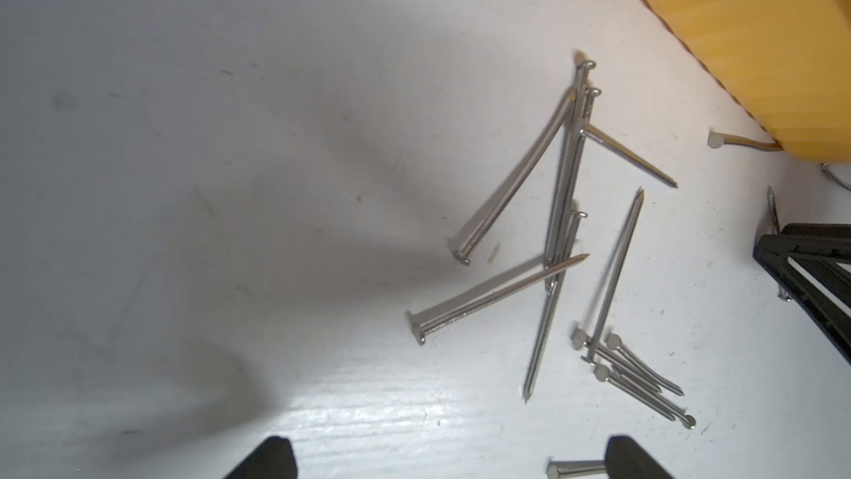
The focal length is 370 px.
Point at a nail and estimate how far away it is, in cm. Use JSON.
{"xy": [562, 113], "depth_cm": 13.7}
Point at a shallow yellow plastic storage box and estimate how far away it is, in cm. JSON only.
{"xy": [829, 17], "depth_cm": 12.1}
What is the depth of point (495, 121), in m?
0.126
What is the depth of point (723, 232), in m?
0.198
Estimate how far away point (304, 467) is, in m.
0.112
